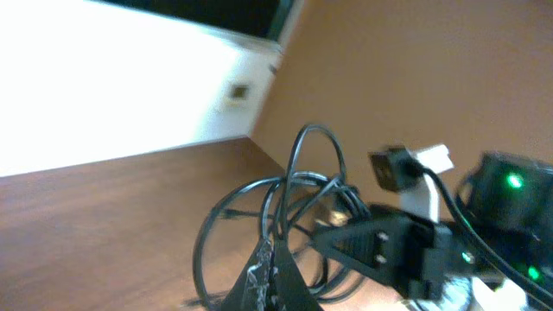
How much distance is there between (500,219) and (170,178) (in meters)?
0.769

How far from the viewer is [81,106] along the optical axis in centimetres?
63.8

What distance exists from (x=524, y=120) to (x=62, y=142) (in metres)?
1.089

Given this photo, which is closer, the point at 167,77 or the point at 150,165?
the point at 167,77

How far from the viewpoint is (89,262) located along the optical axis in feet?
1.780

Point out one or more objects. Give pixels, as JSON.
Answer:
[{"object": "cables", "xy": [294, 194]}]

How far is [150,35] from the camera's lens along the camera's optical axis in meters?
0.651

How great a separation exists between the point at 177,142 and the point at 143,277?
0.481 m

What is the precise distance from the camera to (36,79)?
0.546 m

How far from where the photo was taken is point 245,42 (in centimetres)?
90.5

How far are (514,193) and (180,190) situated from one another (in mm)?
740

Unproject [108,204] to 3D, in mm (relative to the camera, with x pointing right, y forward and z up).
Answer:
(-402, 664, -115)

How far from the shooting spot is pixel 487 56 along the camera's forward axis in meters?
0.667

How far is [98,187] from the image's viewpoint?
2.254 feet

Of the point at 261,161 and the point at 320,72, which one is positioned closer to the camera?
the point at 320,72

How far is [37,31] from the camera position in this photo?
0.502m

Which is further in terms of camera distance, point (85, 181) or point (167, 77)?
point (167, 77)

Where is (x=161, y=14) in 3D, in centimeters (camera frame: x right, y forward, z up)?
(-30.1, 72.1, 36.8)
